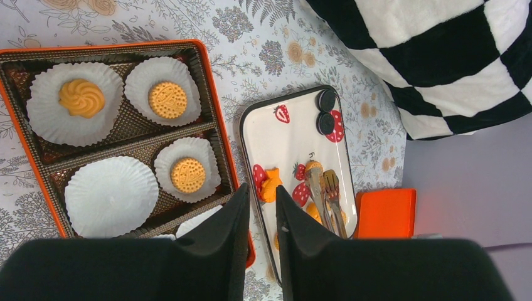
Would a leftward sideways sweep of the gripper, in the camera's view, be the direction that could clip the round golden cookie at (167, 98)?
yes
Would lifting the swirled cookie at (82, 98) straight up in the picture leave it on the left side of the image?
yes
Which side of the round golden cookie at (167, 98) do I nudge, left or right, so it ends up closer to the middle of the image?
left
